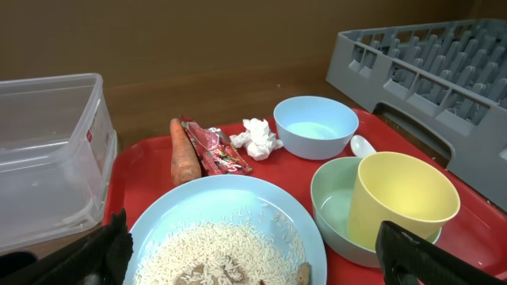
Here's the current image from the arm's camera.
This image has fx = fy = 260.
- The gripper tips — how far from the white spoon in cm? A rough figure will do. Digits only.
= 32
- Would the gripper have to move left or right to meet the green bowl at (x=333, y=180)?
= right
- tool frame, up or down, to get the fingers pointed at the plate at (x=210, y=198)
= down
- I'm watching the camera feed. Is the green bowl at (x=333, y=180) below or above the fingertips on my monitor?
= above
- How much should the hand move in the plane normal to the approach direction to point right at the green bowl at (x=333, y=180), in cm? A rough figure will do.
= 9 right, 10 down
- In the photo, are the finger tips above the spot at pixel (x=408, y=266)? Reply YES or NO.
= YES
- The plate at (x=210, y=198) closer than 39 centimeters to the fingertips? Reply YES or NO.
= YES
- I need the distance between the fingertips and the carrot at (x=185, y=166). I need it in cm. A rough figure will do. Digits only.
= 22
